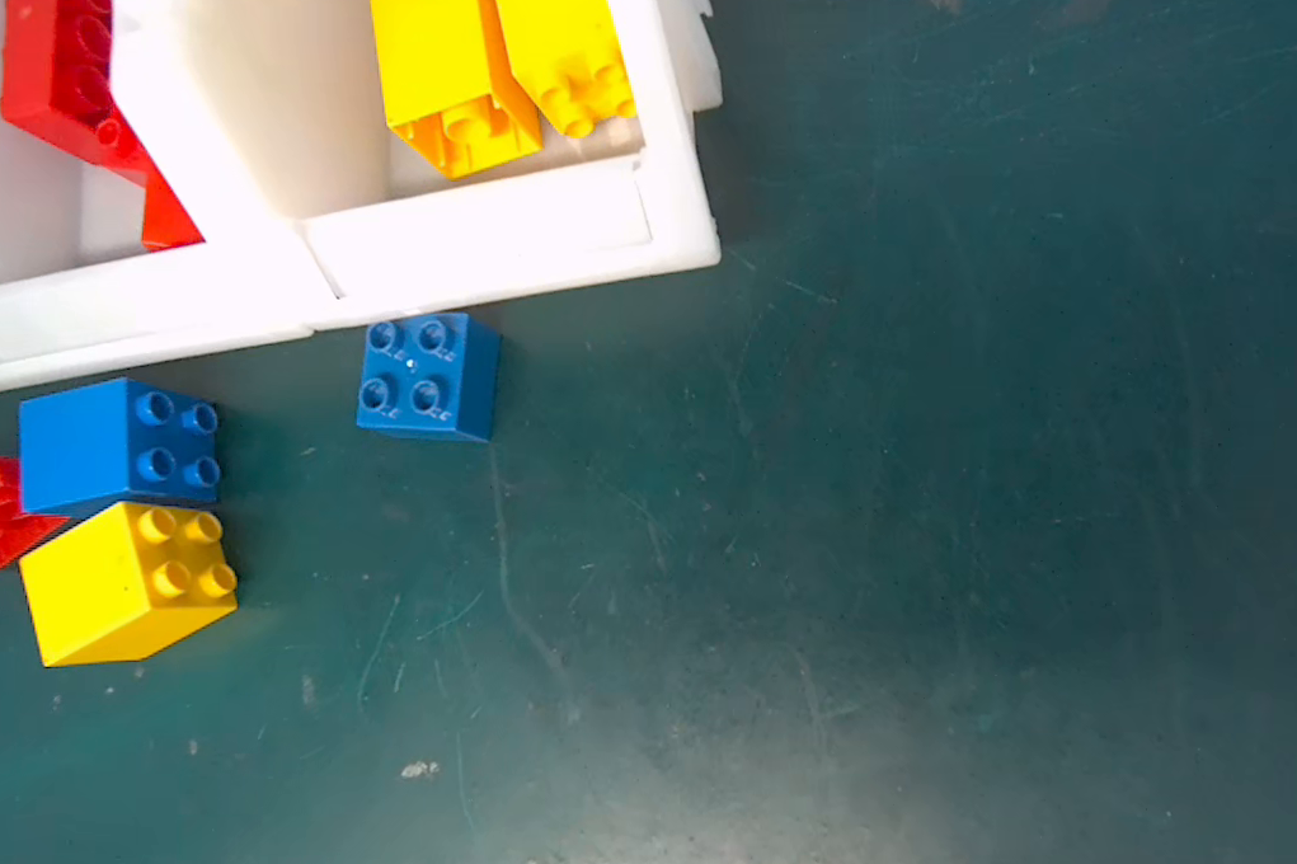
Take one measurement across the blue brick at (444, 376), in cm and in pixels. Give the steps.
True size ≈ 3.8 cm
Endpoints: (363, 368), (495, 381)
Apparent size = √((495 − 363)² + (381 − 368)²) = 133 px
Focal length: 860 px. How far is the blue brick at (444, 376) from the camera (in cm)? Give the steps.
Distance = focal length × true size ÷ apparent size = 860 × 3.8 ÷ 133 = 24.6 cm
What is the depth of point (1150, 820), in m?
0.21
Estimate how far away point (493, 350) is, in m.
0.26
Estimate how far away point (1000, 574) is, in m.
0.22
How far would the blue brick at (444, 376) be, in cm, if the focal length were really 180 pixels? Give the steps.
Distance = focal length × true size ÷ apparent size = 180 × 3.8 ÷ 133 = 5.1 cm
